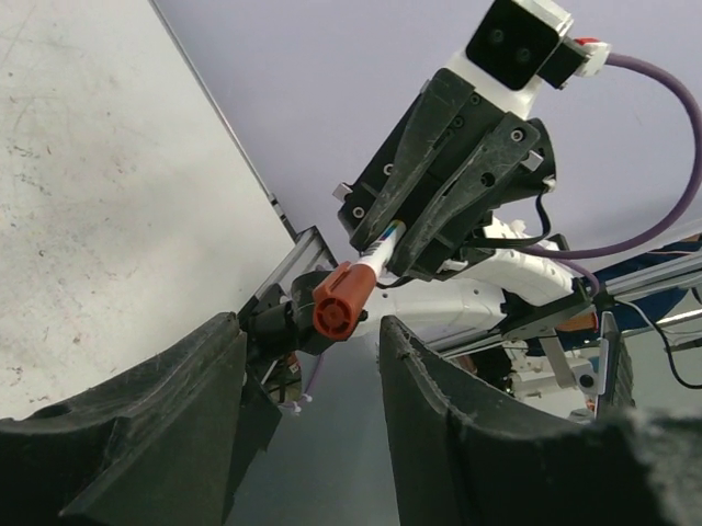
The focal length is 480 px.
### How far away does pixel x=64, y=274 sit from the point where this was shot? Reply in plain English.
That's 40.9 cm.

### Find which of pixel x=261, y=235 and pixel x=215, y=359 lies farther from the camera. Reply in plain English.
Farther: pixel x=261, y=235

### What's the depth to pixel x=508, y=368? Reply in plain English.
145.1 cm or so.

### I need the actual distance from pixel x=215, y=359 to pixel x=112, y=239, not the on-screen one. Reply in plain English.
About 42.3 cm apart.

